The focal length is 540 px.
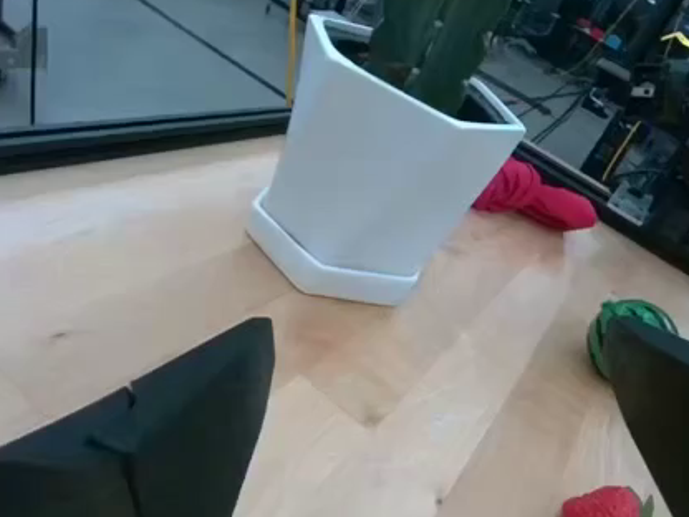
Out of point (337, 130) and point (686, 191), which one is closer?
point (337, 130)

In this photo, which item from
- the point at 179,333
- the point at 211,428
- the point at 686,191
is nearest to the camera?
the point at 211,428

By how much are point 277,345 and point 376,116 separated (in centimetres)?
13.2

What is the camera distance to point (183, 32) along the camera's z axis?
10.914 feet

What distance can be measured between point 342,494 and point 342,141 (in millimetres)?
175

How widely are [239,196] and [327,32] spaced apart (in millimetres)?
141

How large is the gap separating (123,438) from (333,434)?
208 millimetres

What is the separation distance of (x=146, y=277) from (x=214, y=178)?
13.4 centimetres

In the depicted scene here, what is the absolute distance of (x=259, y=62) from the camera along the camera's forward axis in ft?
10.837

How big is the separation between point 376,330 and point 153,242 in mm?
144

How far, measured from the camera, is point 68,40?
263.7cm

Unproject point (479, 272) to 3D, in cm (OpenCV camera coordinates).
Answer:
(11.5, 1.2, 44.6)

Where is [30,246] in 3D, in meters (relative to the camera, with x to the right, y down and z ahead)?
(-0.161, -0.007, 0.292)

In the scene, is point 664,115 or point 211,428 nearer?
point 211,428

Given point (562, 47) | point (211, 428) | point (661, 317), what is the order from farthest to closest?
point (562, 47)
point (661, 317)
point (211, 428)

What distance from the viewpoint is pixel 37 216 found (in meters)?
0.312

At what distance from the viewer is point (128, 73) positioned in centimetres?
259.1

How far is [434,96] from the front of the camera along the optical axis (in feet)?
0.971

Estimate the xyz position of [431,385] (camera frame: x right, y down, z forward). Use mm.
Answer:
(51, 74, 312)

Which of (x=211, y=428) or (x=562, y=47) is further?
(x=562, y=47)

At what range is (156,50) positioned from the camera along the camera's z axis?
297.4cm

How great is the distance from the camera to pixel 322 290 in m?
0.338

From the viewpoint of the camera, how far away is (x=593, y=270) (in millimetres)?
541
